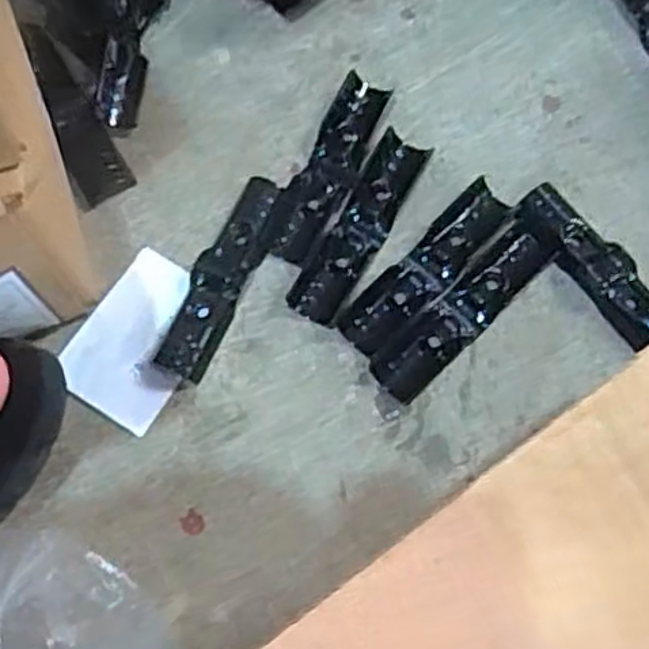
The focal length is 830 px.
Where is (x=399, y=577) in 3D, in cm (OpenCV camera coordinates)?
(2.4, 8.2, 26.4)

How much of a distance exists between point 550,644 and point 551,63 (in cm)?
39.4

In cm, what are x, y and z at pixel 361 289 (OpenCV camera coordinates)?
(2.2, -2.0, 49.4)

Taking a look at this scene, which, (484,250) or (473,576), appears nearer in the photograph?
(473,576)

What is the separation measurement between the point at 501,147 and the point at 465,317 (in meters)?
0.115

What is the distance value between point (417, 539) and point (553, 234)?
0.285 meters

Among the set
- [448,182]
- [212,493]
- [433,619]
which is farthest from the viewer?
[448,182]

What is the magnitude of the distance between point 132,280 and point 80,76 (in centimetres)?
15.3

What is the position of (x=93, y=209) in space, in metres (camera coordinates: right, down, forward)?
(-0.142, -0.070, 0.527)

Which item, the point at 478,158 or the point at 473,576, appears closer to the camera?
the point at 473,576

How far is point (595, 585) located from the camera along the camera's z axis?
0.285m

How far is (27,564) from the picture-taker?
395mm

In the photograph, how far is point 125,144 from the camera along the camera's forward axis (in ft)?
1.778

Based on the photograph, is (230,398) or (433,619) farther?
(230,398)

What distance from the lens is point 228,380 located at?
490 mm

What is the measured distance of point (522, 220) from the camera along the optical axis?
1.647 feet

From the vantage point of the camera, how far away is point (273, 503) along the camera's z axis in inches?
18.40

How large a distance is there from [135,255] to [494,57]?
10.38 inches

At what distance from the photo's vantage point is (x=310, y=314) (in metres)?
0.497

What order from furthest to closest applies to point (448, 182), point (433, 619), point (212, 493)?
point (448, 182), point (212, 493), point (433, 619)

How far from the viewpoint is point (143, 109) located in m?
0.552

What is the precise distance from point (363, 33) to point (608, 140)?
17.4 centimetres

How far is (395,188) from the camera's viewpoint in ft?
1.705
